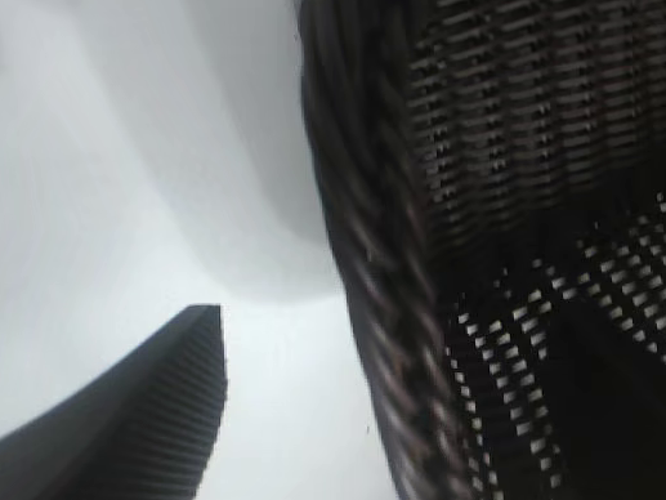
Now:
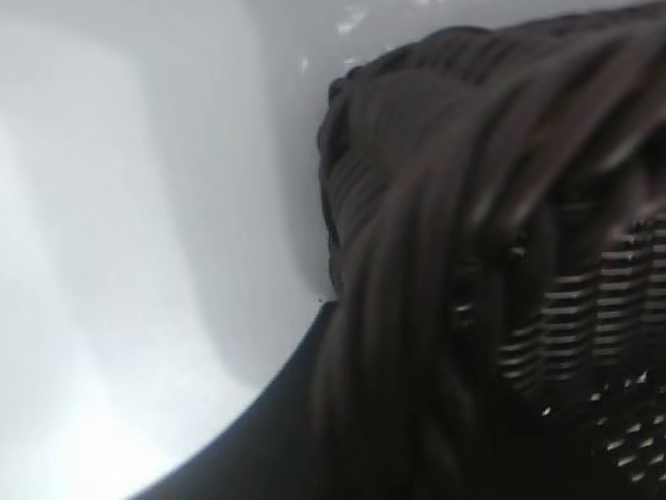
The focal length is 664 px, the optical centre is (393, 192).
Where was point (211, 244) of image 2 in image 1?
[251, 113]
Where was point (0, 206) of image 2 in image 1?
[76, 79]
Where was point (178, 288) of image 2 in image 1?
[225, 153]
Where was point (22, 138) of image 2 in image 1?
[91, 18]
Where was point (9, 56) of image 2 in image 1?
out of view
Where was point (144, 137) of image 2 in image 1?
[190, 16]
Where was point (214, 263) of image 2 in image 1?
[254, 131]
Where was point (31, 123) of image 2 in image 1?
[97, 4]
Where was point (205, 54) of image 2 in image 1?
out of view
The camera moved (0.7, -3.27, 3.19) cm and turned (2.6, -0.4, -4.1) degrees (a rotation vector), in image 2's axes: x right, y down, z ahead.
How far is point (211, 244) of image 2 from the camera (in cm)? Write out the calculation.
Match in image 1: (251, 113)
Lens distortion: small
With the camera's turn undone = (251, 113) rotated by (-2.6, 0.4, 4.1) degrees = (261, 134)
Parallax in y = 134 - 244 = -110 px
Pixels from centre = 134 - 192 = -58 px
Depth = (focal length * move down - pixels from centre * move ahead) / parallax = (664 * (-3.27) - (-58) * 3.19) / (-110) = (-2171.28 - (-185.02)) / (-110) = -1986.26 / (-110) = 18.1 cm
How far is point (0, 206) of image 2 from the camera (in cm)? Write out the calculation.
Match in image 1: (76, 79)
Lens distortion: small
With the camera's turn undone = (76, 79) rotated by (-2.6, 0.4, 4.1) degrees = (92, 88)
Parallax in y = 88 - 206 = -118 px
Pixels from centre = 88 - 192 = -104 px
Depth = (focal length * move down - pixels from centre * move ahead) / parallax = (664 * (-3.27) - (-104) * 3.19) / (-118) = (-2171.28 - (-331.76)) / (-118) = -1839.52 / (-118) = 15.6 cm
